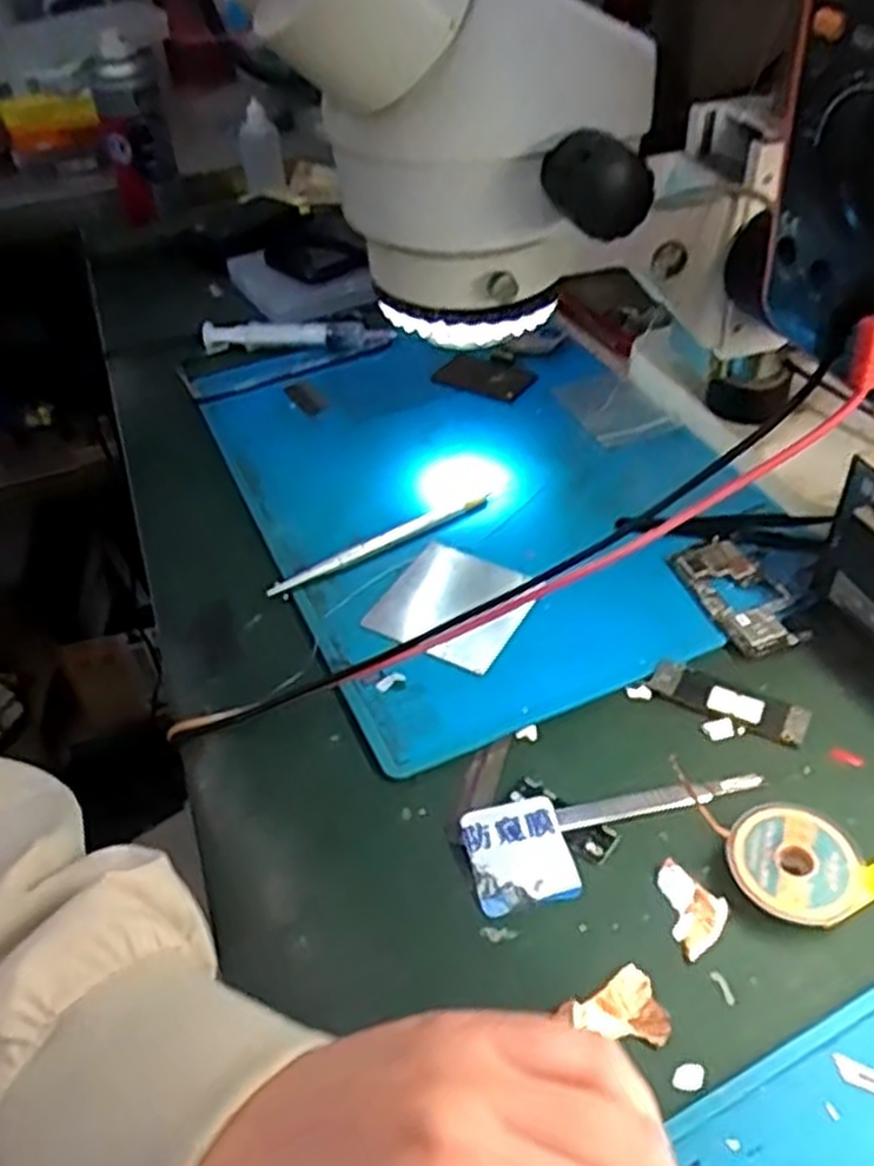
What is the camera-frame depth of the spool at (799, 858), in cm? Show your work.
Opposite edges: (728, 866), (867, 866)
Actual span across the view ≈ 5.0 cm
Apparent span = 867 − 728 = 139 px
Focal length ≈ 890 px
Distance from the camera = focal length × actual span ÷ apparent span = 890 × 5.0 ÷ 139 = 32.0 cm
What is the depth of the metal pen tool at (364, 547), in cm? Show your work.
Opposite edges: (267, 595), (487, 497)
Actual span across the view ≈ 12.6 cm
Apparent span = √((487 − 267)² + (595 − 497)²) = 241 px
Distance from the camera = focal length × actual span ÷ apparent span = 890 × 12.6 ÷ 241 = 46.5 cm
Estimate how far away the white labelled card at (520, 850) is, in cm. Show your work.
Opposite edges: (506, 803), (533, 903)
Actual span across the view ≈ 3.9 cm
Apparent span = √((533 − 506)² + (903 − 803)²) = 104 px
Distance from the camera = focal length × actual span ÷ apparent span = 890 × 3.9 ÷ 104 = 33.4 cm
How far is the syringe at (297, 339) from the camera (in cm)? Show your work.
Opposite edges: (201, 337), (395, 337)
Actual span across the view ≈ 13.3 cm
Apparent span = 395 − 201 = 194 px
Distance from the camera = focal length × actual span ÷ apparent span = 890 × 13.3 ÷ 194 = 61.0 cm
